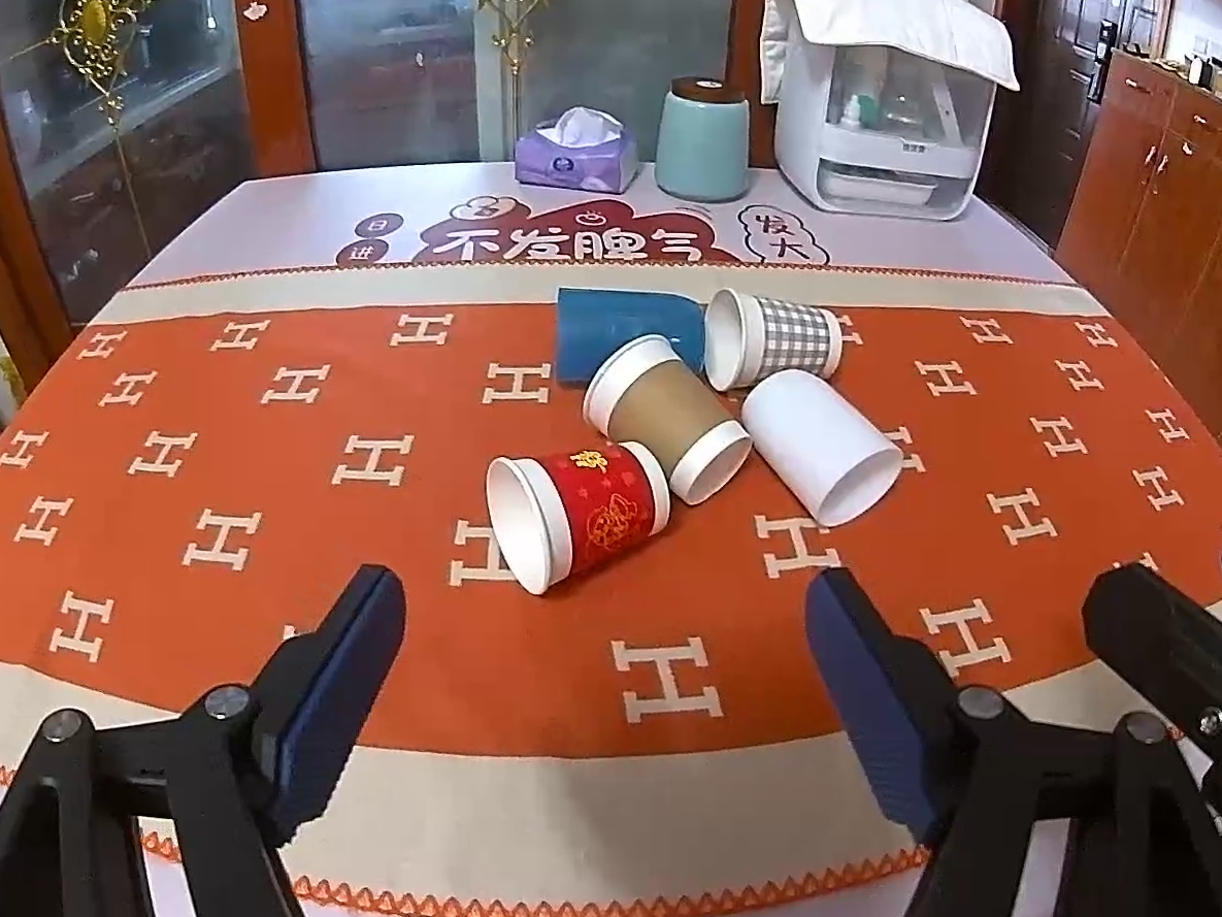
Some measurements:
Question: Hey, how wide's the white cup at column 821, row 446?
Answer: 66 mm.

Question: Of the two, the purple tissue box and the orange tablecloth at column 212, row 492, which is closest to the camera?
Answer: The orange tablecloth.

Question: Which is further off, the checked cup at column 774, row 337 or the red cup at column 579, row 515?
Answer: The checked cup.

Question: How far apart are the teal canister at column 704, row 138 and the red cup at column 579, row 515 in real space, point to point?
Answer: 568 mm.

